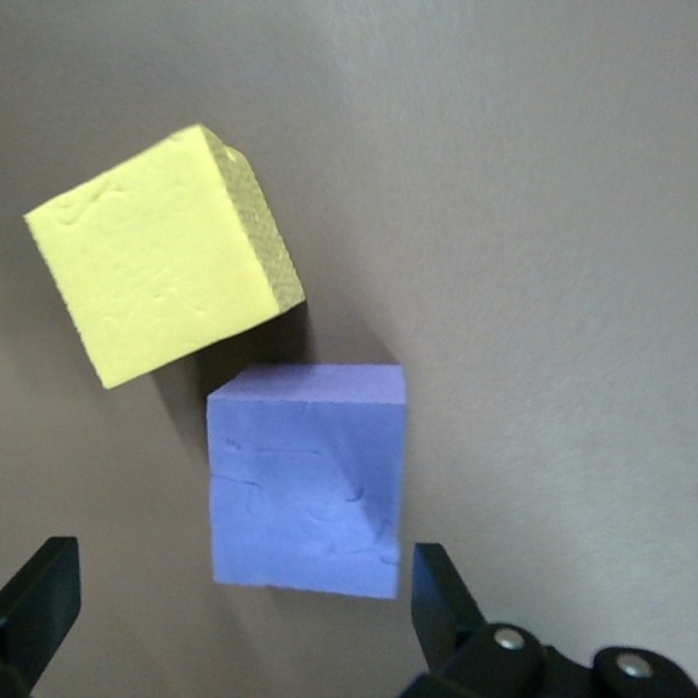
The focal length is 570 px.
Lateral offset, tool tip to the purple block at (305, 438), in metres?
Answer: I'd say 0.017 metres right.
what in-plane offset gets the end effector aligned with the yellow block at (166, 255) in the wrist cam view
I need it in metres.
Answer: That's 0.022 metres left and 0.091 metres up.
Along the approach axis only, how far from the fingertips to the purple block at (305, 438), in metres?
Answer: About 0.006 metres along the axis.
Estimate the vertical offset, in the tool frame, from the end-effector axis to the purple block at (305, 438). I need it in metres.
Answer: Just 0.038 metres up.
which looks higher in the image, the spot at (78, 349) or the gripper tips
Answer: The spot at (78, 349) is higher in the image.
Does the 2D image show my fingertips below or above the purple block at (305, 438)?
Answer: In the 2D image, the fingertips are below the purple block at (305, 438).
